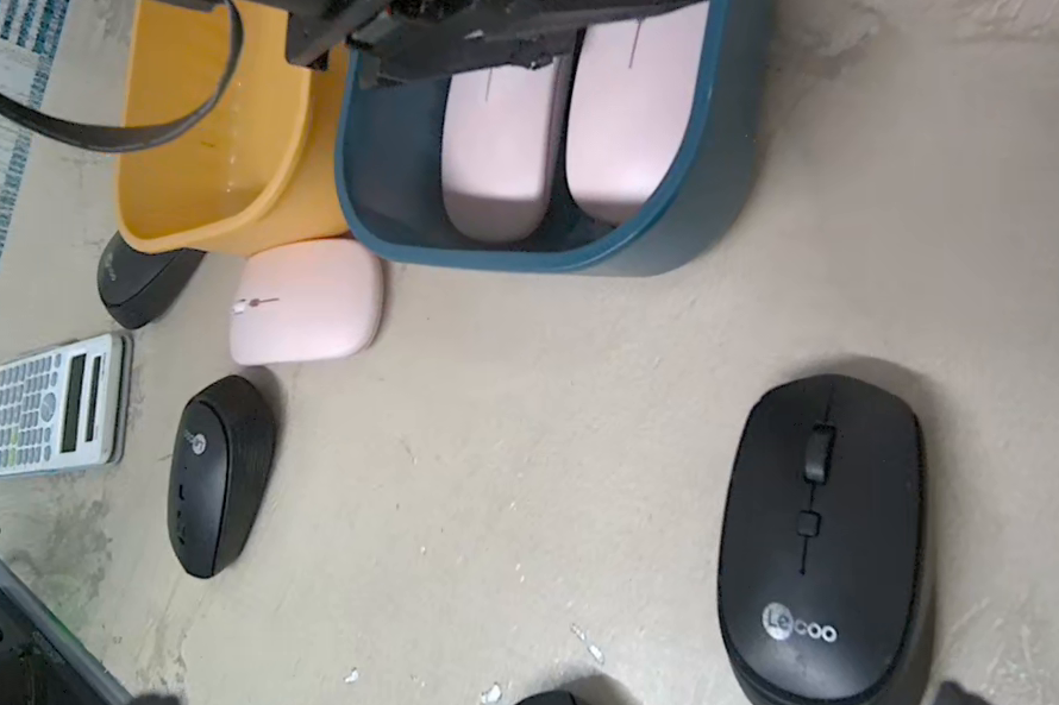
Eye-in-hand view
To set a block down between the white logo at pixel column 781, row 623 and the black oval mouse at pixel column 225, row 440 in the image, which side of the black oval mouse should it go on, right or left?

Right

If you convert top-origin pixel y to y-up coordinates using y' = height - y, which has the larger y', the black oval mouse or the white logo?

The black oval mouse

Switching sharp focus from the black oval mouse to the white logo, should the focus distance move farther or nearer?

Nearer

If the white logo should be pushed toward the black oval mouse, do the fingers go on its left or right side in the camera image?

Right

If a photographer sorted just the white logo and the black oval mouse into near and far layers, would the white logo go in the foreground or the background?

The foreground

